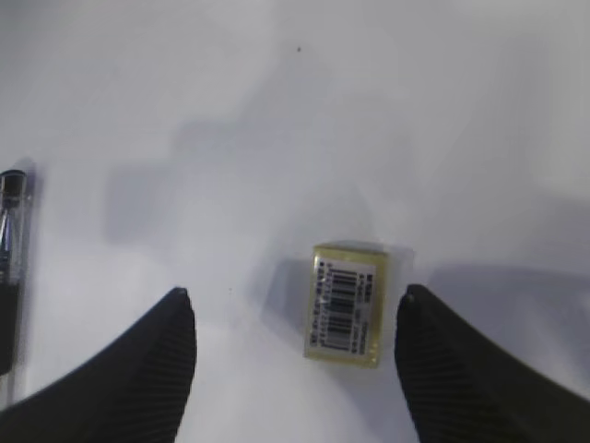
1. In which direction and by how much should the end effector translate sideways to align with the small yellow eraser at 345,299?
14 millimetres right.
